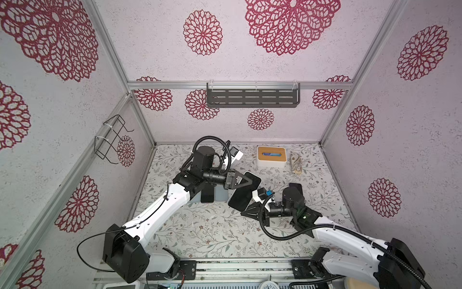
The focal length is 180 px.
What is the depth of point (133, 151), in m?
1.04
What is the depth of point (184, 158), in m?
1.15
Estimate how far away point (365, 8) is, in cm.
72.0
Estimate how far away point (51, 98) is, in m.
0.56
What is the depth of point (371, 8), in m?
0.72
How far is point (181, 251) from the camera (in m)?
0.81
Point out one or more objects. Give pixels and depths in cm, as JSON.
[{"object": "map print glasses case", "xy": [295, 160], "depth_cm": 110.4}, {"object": "white tissue box wooden lid", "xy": [267, 156], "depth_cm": 110.8}]
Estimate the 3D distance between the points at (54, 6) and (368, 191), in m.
1.44
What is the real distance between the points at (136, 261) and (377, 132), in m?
1.05
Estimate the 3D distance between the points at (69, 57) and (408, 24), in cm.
124.4
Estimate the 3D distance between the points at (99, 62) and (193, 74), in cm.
39.5
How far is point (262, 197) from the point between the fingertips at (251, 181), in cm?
7.8
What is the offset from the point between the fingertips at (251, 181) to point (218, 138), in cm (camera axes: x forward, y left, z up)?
-12.7, 11.2, 14.3
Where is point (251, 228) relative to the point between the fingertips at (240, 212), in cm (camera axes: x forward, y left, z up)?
18.9, -6.1, -13.4
